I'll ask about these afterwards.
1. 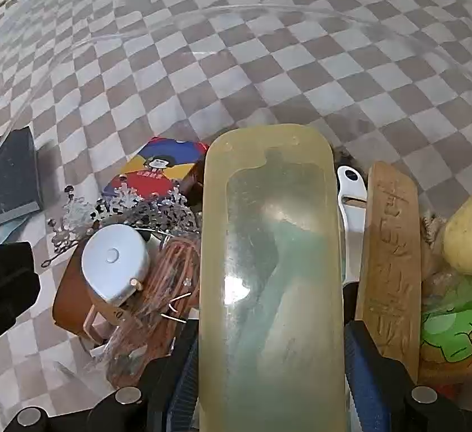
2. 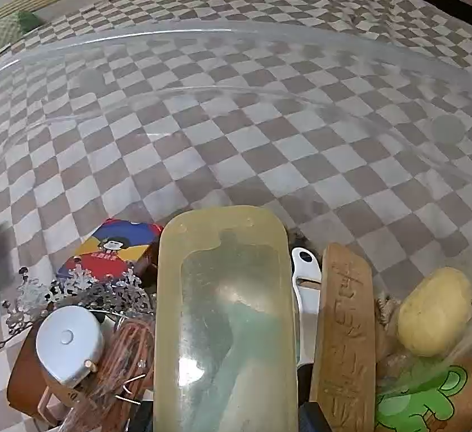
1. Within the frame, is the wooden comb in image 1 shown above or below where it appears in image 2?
above
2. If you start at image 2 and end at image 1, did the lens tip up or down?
down
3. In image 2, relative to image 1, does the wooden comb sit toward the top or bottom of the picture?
bottom
